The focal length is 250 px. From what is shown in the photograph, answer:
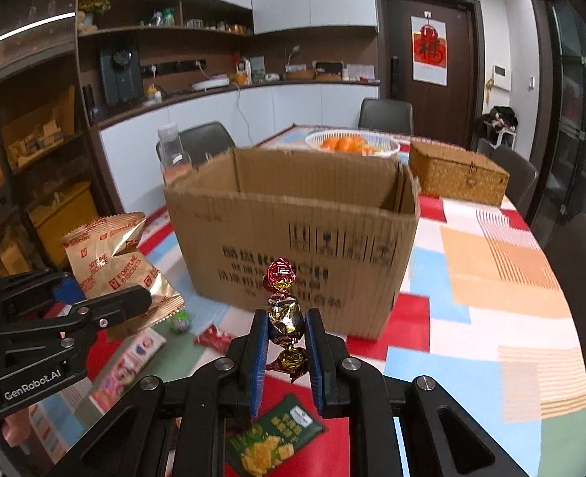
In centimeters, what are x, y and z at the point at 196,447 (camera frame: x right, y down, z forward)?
(-2.1, 4.6, 3.8)

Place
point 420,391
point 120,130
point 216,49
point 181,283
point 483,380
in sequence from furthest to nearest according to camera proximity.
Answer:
point 216,49 → point 120,130 → point 181,283 → point 483,380 → point 420,391

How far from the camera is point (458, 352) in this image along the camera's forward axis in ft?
0.699

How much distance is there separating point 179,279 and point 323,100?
190.4 cm

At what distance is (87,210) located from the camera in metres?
0.840

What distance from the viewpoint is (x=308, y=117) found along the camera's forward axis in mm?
1905

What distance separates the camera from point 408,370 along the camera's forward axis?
0.209 m

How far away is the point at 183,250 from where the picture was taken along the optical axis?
0.852 feet

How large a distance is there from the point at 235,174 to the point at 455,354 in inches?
14.42

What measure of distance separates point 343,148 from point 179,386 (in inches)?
23.09

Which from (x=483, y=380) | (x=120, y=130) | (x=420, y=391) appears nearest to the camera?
(x=420, y=391)

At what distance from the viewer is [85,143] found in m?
0.757

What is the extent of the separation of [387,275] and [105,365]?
0.327 metres

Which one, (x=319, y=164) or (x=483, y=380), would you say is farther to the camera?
(x=319, y=164)

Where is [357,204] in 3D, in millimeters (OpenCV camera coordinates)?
(83, -44, 311)

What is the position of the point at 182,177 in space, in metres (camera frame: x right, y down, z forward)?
(-0.119, -0.067, 0.248)

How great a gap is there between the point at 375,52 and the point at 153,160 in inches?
75.80

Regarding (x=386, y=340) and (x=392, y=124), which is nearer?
(x=386, y=340)

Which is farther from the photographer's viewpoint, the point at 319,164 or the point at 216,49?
the point at 216,49

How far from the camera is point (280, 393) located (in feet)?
0.663

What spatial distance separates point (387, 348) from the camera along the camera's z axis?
0.233m

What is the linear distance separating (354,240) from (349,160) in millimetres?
146

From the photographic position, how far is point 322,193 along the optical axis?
32.0 cm
